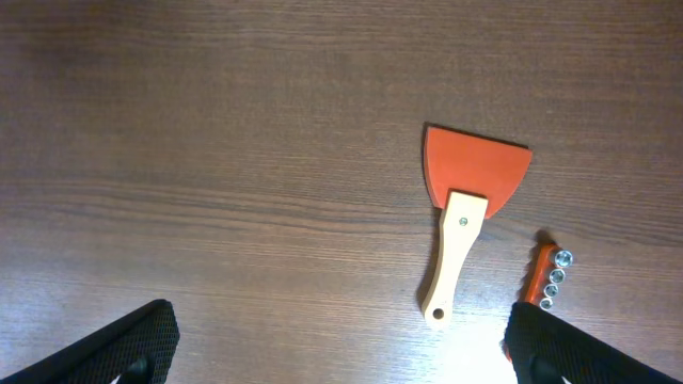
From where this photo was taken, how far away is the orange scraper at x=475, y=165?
0.315m

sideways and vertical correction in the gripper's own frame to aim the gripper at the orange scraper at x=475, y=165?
0.123m to the right; 0.039m down

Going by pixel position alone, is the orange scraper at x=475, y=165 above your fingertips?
yes

